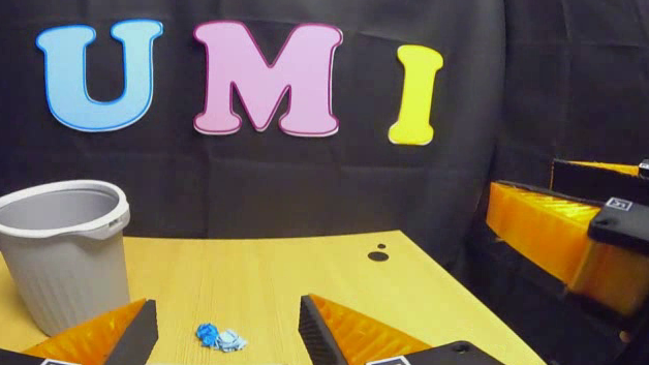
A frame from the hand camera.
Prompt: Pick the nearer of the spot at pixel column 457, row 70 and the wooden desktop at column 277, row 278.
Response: The wooden desktop at column 277, row 278

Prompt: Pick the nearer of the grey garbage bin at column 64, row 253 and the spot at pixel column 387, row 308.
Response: The grey garbage bin at column 64, row 253

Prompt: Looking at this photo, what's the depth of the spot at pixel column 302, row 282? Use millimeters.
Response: About 641 millimeters

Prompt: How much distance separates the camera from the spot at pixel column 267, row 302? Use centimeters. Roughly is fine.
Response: About 56 centimeters

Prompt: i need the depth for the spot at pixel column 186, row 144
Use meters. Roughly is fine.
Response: About 0.67 meters

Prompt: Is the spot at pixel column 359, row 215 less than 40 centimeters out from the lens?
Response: No

